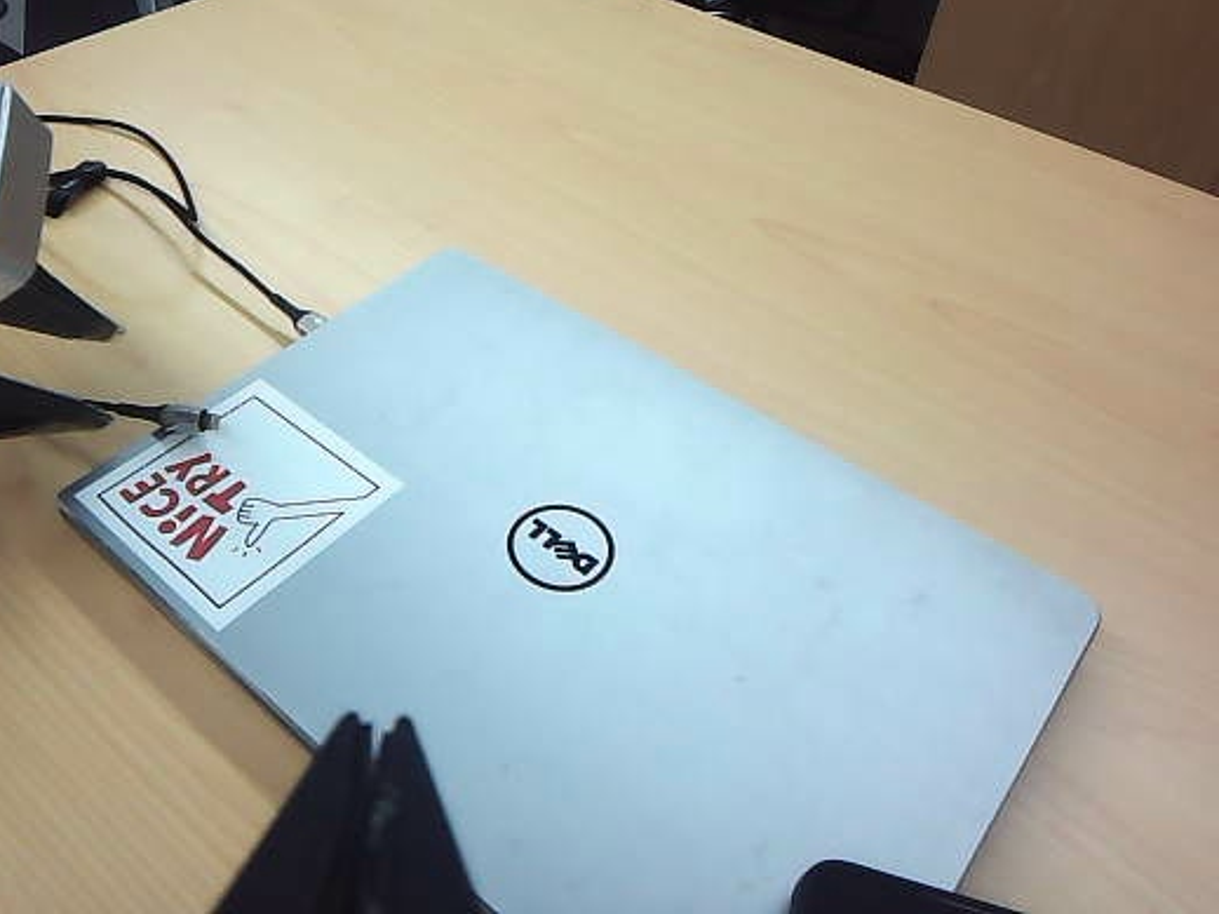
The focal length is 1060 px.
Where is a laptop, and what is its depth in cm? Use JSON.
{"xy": [656, 560], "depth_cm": 39.8}
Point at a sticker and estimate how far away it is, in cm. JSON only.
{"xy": [236, 499], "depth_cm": 41.4}
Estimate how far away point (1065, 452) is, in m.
0.475
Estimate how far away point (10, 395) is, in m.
0.393
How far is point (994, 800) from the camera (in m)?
0.332
